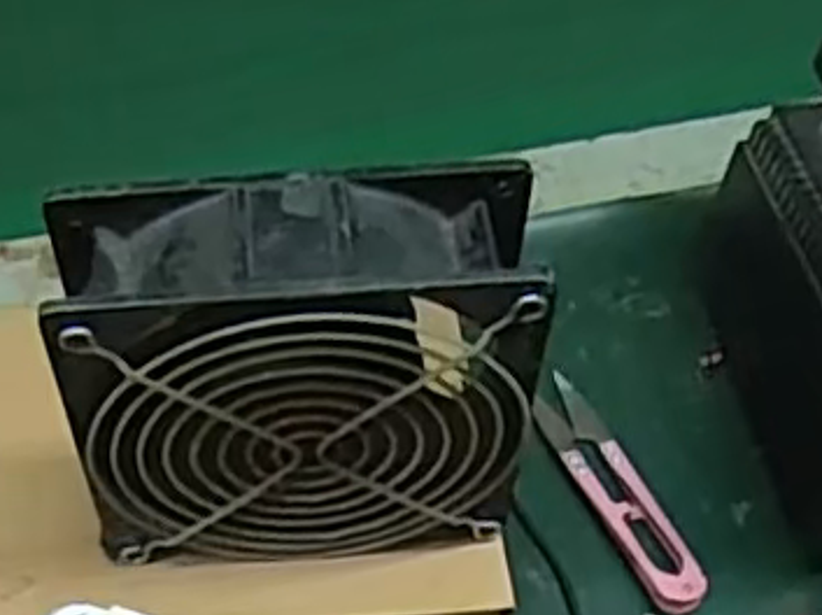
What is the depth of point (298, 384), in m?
0.330
